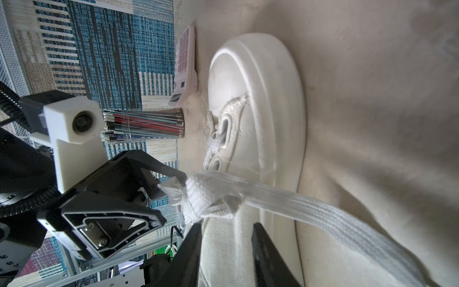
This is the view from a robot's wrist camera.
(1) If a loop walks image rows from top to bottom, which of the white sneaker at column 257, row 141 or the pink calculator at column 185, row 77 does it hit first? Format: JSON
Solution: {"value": "the pink calculator"}
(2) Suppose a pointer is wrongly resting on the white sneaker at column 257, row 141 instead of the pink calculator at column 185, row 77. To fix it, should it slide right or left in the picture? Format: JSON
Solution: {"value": "left"}
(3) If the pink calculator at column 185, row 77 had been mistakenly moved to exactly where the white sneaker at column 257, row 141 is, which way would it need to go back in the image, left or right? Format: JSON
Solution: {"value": "left"}
